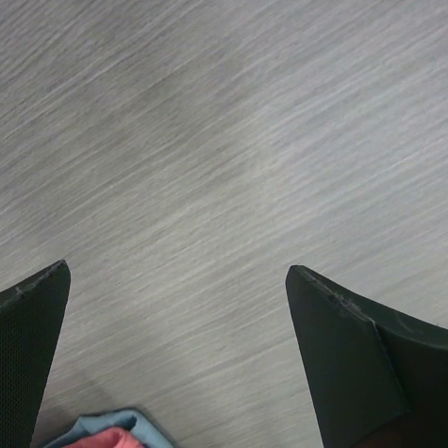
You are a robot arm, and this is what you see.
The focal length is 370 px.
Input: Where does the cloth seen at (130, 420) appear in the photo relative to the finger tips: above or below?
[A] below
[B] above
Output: [A] below
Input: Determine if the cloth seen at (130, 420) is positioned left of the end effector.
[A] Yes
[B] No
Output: [A] Yes
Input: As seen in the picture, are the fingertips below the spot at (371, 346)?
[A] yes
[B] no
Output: [B] no
